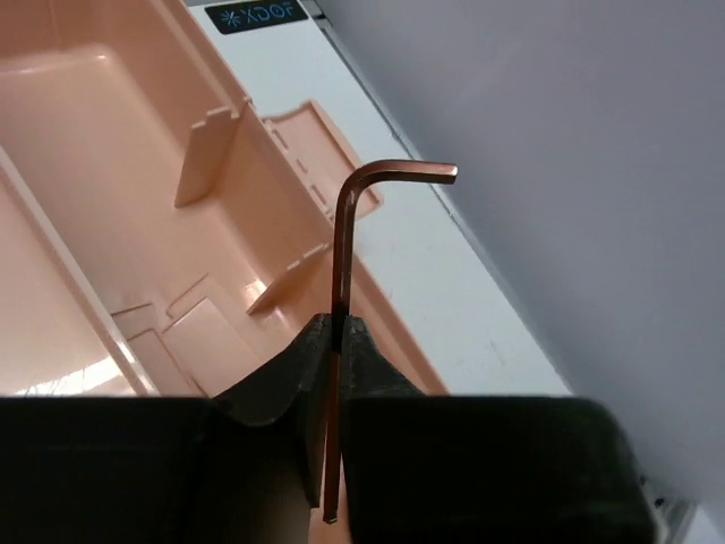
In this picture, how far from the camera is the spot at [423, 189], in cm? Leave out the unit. 46.8
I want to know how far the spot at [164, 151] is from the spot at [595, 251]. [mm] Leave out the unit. 404
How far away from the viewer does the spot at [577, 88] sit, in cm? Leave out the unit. 38.0
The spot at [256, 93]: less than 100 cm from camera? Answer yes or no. yes
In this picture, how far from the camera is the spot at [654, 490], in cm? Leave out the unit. 49.4
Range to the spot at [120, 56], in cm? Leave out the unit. 34.3
